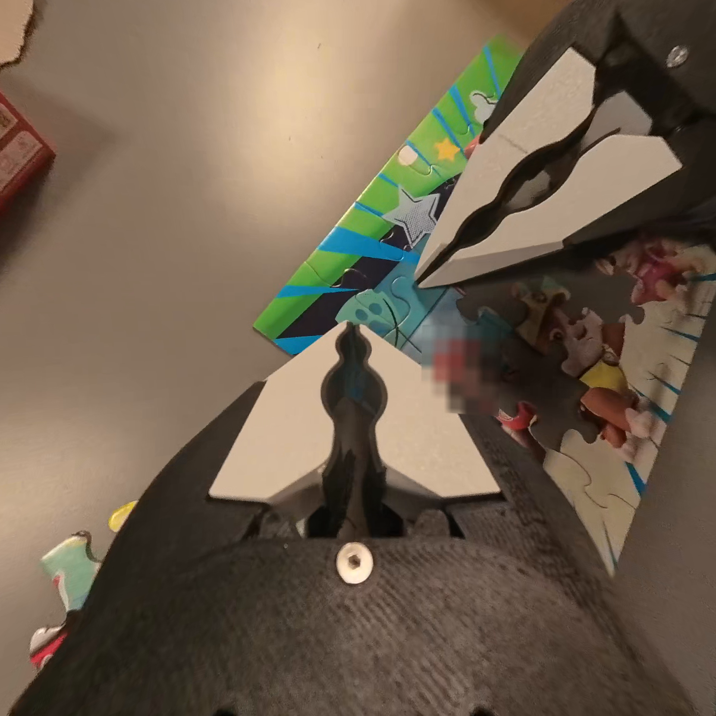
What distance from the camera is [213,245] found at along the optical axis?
0.148m

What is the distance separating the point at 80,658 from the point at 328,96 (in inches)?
9.25

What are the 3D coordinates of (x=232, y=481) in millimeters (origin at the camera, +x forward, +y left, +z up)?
(67, 28, -27)

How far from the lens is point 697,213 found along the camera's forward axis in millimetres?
187

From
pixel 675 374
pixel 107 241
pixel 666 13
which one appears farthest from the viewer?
pixel 675 374

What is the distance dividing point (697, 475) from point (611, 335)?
0.102 meters

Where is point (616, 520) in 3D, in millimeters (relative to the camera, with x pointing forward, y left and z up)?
(171, -147, -92)

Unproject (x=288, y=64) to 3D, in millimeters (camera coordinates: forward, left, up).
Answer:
(171, 40, 167)

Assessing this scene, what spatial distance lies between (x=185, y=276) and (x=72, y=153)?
76mm

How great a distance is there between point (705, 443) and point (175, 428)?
31.1 cm

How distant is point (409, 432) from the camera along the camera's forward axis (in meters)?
0.079

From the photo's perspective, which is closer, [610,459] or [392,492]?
[392,492]

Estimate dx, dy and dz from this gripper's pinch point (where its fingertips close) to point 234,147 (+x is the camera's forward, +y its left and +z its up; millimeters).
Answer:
(5, 65, 95)

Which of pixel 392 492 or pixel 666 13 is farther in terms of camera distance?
pixel 666 13

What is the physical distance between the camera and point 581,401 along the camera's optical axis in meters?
0.178

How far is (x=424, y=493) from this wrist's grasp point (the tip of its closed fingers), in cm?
9.9

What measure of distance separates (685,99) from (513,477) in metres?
0.145

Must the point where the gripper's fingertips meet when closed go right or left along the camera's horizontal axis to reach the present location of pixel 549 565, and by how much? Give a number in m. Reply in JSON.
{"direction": "right", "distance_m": 0.034}

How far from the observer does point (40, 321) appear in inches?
5.02

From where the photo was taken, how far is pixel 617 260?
20.1 centimetres

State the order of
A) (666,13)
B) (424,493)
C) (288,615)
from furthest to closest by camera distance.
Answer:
(666,13), (424,493), (288,615)

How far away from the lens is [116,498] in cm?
12.4

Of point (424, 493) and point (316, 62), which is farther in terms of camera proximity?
point (316, 62)

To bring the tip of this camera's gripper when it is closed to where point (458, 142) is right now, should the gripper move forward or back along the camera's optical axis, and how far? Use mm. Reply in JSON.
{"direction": "forward", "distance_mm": 36}

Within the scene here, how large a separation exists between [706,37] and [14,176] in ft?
0.862

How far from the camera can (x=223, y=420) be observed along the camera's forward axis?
82mm

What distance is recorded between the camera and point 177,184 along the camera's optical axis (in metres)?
0.148
